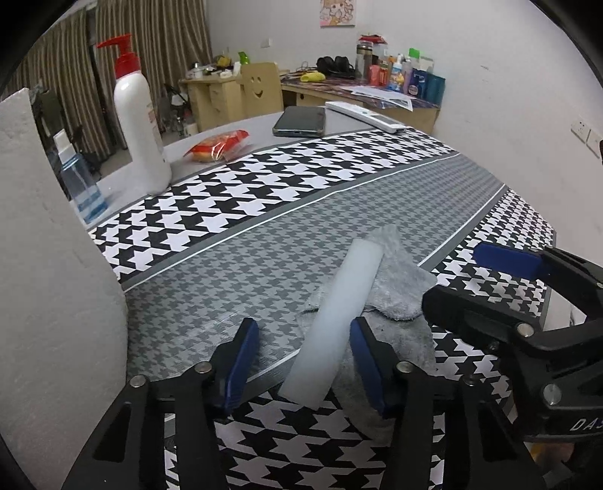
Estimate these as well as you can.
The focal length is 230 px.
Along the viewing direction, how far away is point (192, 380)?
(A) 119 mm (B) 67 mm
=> B
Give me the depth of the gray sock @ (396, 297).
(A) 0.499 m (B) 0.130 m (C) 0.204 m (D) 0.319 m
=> B
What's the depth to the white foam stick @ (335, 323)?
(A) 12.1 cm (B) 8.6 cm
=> A
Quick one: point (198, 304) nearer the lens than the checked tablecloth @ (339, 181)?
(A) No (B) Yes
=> B
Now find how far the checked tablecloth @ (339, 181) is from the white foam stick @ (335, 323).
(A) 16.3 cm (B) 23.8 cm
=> A
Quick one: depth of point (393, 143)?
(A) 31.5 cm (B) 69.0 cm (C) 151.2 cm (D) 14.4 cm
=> A
